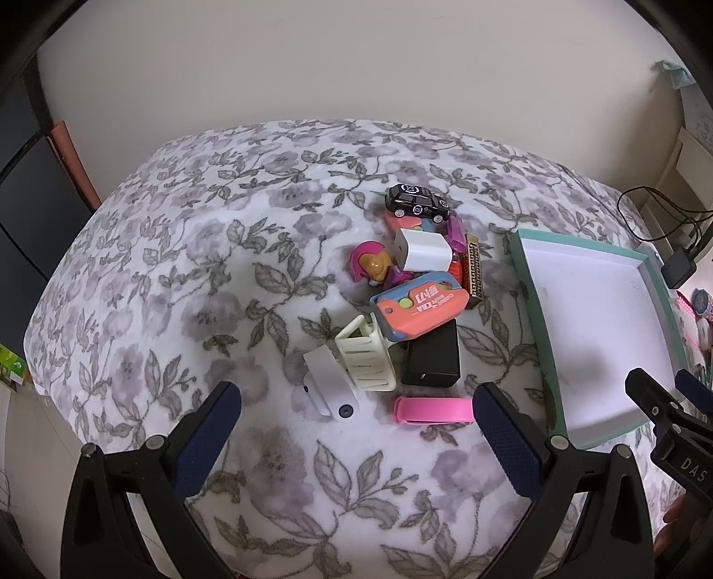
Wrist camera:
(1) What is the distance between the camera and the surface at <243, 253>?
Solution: Approximately 29.2 cm.
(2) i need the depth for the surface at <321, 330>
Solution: Approximately 23.9 cm.
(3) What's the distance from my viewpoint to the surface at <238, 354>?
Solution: Approximately 23.0 cm.
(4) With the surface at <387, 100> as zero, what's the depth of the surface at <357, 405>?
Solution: Approximately -25.7 cm.
